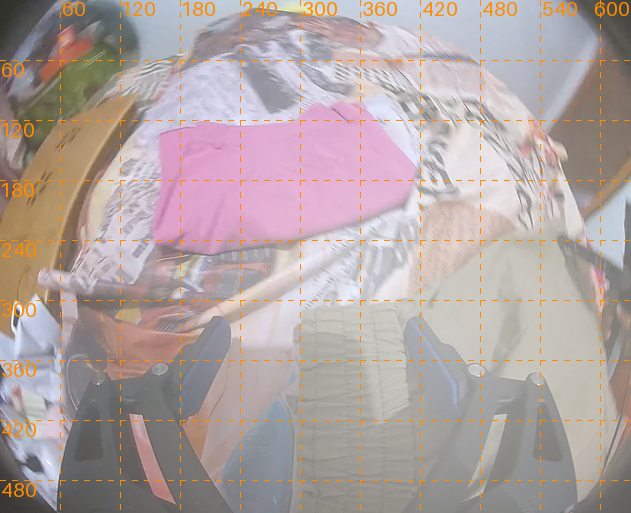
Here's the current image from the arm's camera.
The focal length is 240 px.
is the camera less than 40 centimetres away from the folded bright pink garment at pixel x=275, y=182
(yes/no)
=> yes
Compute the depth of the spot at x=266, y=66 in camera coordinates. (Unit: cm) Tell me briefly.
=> The camera is 30.2 centimetres from the spot at x=266, y=66.
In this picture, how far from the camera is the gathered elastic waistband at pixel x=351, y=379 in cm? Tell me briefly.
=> It's about 9.1 centimetres away.
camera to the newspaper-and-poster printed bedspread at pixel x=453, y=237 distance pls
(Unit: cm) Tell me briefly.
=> The camera is 16.5 centimetres from the newspaper-and-poster printed bedspread at pixel x=453, y=237.
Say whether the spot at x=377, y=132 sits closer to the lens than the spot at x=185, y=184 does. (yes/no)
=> no
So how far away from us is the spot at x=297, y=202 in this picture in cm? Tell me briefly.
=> About 19.8 centimetres from the camera.
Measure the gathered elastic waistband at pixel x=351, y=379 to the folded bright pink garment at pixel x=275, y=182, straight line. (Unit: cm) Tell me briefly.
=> I get 17.1 centimetres.
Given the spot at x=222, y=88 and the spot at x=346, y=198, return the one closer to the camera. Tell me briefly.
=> The spot at x=346, y=198.
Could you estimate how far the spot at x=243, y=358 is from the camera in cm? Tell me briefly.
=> Roughly 15.3 centimetres.
